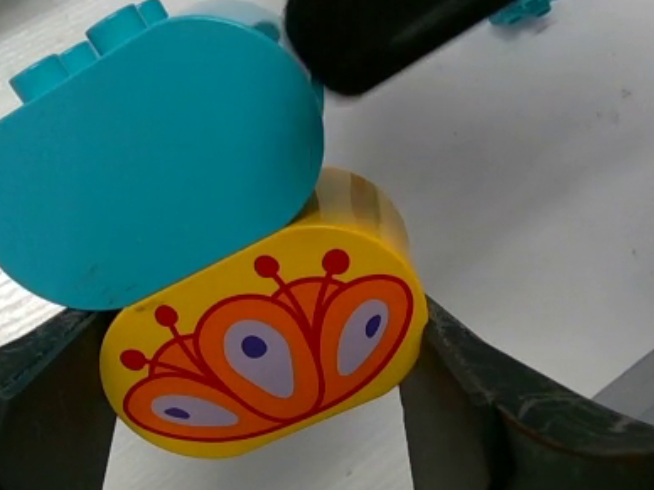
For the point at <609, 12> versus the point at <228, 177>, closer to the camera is the point at <228, 177>.
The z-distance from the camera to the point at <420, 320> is 123 millimeters.
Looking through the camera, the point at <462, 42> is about 325 millimeters away.
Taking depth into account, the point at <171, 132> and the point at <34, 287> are 39 millimeters apart.
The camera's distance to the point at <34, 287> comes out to 114 millimeters.
